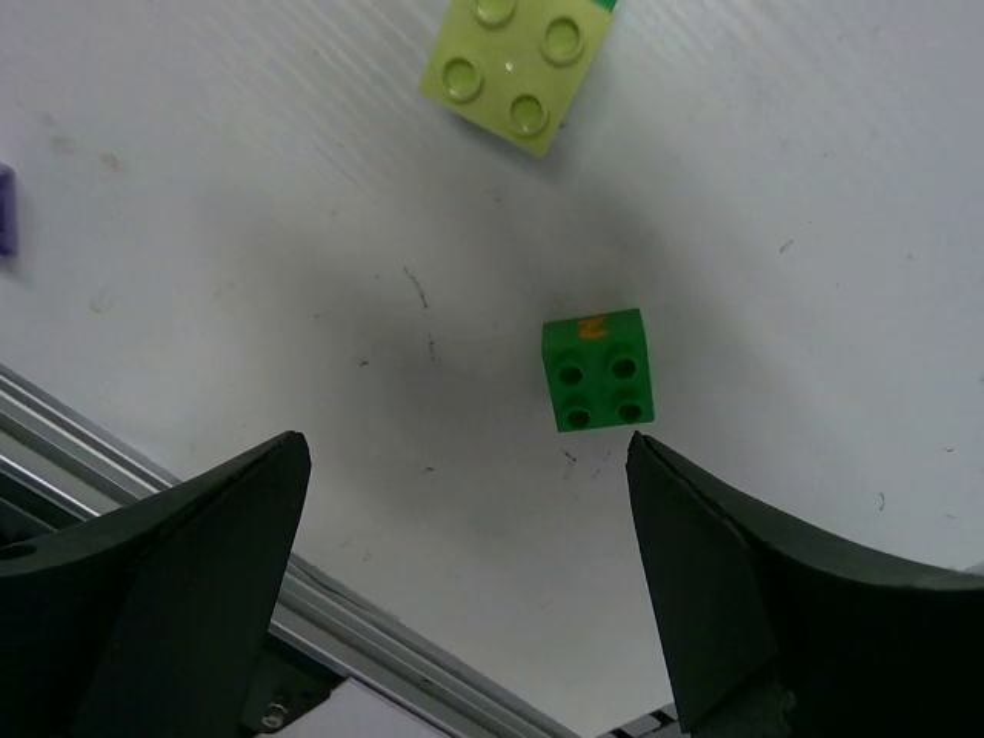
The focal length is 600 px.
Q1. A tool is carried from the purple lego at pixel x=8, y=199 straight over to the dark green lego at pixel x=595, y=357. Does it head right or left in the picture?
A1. right

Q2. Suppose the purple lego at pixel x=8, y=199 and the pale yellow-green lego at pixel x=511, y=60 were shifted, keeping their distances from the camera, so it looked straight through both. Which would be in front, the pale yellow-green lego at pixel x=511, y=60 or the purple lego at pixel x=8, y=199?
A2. the pale yellow-green lego

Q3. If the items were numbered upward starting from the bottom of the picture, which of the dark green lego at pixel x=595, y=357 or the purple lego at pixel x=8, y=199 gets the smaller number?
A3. the dark green lego

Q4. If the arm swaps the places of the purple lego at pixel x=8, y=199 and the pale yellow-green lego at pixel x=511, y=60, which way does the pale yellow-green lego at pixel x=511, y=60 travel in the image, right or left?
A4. left

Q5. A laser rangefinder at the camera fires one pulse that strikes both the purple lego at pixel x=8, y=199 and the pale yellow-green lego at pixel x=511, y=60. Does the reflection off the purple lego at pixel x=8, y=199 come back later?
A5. yes

